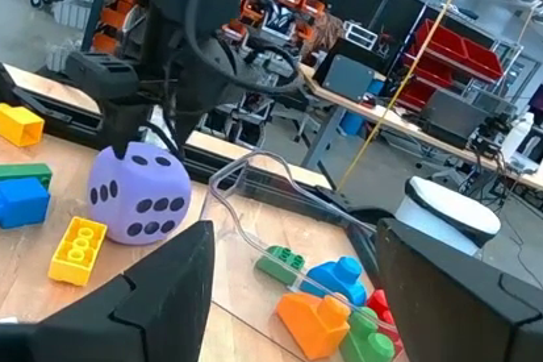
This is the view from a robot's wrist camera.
Q1. Suppose a calibration error shifted a marker from the orange brick at (x=313, y=316) to the purple die at (x=138, y=186). In which direction is the shift, right or left?
A1. Left.

Q2. If you flipped this picture across its vertical axis, on which side of the purple die at (x=138, y=186) would the orange brick at (x=313, y=316) be: right or left?
A2. Left.

Q3. Sliding a ruler held flat across the picture from its bottom edge upward, which of the purple die at (x=138, y=186) or the orange brick at (x=313, y=316) does the ruler reach first?
A3. The orange brick.

